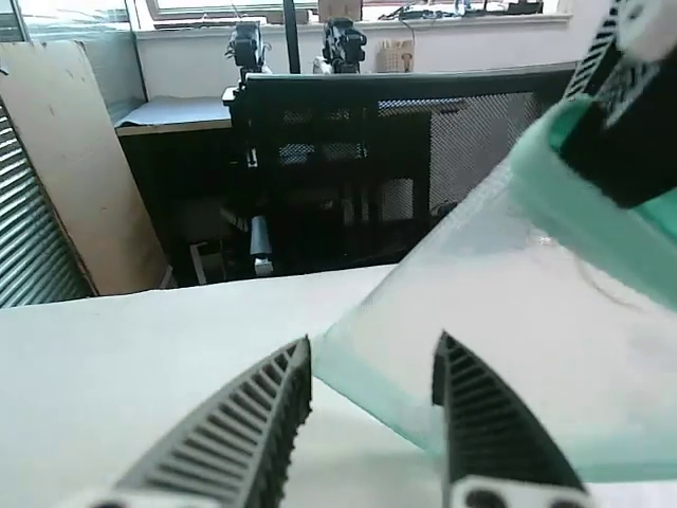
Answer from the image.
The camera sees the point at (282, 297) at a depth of 18.2 inches.
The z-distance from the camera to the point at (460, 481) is 3.1 inches.
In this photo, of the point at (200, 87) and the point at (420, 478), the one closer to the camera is the point at (420, 478).
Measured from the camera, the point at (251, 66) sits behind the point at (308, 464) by 35.1 inches.
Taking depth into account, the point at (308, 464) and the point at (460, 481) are 9.2 inches apart.
